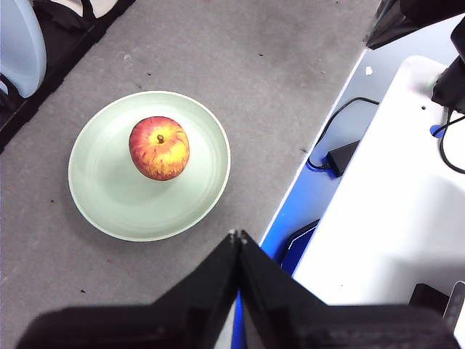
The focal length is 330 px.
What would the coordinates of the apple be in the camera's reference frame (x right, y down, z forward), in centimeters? [-8.9, -3.5, 37.0]
